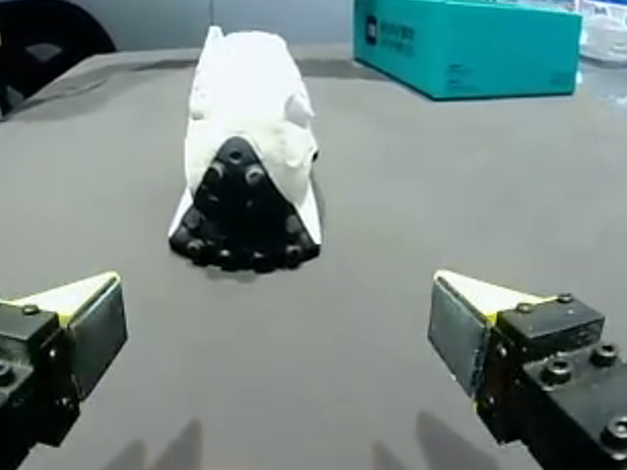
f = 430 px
the spot at column 338, row 454 camera distance - 14.8cm
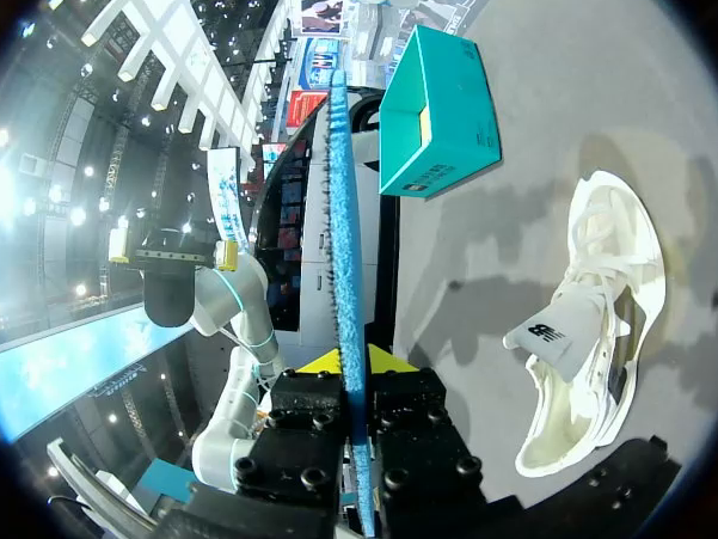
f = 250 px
the spot at column 179, row 147 camera distance - 469.0cm
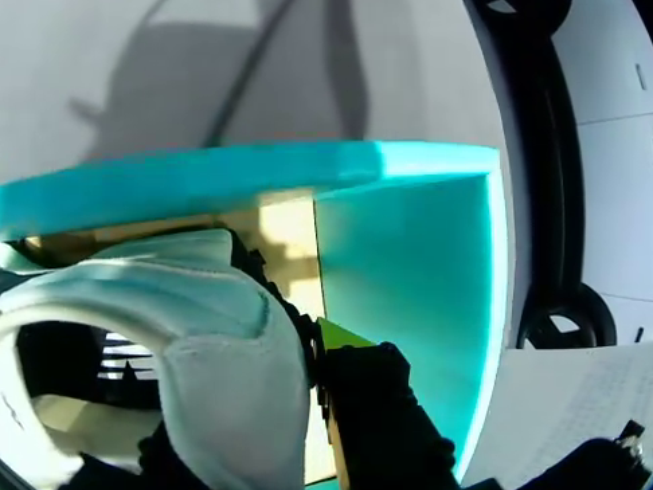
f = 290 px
the spot at column 129, row 42 camera distance - 12.6cm
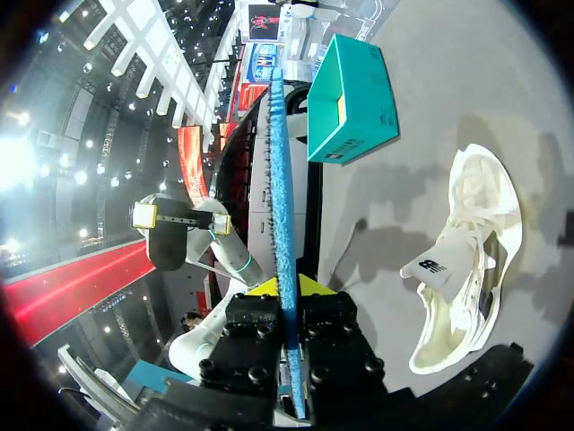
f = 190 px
the spot at column 253, row 206 camera distance - 257.0cm
